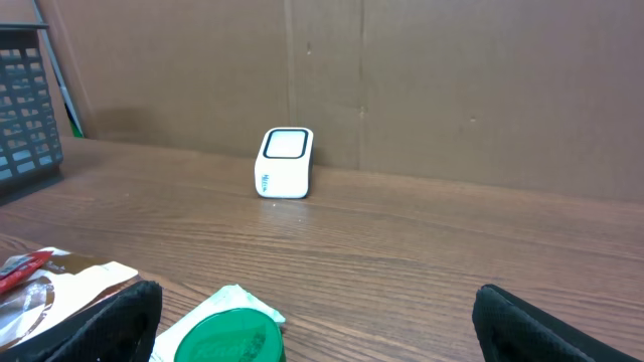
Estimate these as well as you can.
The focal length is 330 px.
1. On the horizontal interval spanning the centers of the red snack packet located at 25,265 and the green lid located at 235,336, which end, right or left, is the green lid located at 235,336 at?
right
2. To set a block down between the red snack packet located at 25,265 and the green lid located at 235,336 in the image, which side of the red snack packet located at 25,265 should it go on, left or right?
right
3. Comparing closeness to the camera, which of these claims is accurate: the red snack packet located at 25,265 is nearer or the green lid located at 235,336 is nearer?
the green lid is nearer
